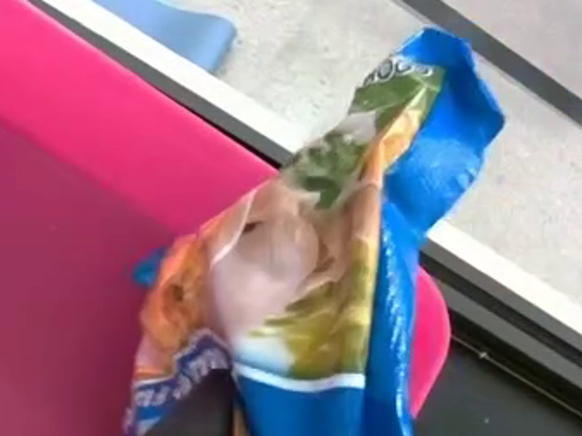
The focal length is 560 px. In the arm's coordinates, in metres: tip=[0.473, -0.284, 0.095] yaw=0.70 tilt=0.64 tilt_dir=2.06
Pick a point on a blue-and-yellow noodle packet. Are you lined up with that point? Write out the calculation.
Blue-and-yellow noodle packet: at (333, 342)
Spot straight below the gripper: (290, 398)
Offset right in the picture ≈ -0.003 m
Offset up in the picture ≈ 0.005 m
Picture right, in the arm's axes = (cos(yaw), sin(yaw)) = (cos(0.70), sin(0.70)) = (0.765, 0.644)
Picture up, in the arm's axes = (-sin(yaw), cos(yaw)) = (-0.644, 0.765)
Move = offset right * picture right + offset up * picture up = -0.003 * (0.765, 0.644) + 0.005 * (-0.644, 0.765) = (-0.006, 0.002) m
New position = tip + move = (0.473, -0.284) + (-0.006, 0.002) = (0.467, -0.282) m
Length of the move = sqrt((-0.006)^2 + 0.002^2) = 0.006 m
Lined up (within 0.02 m)? 0.006 < 0.02, so yes
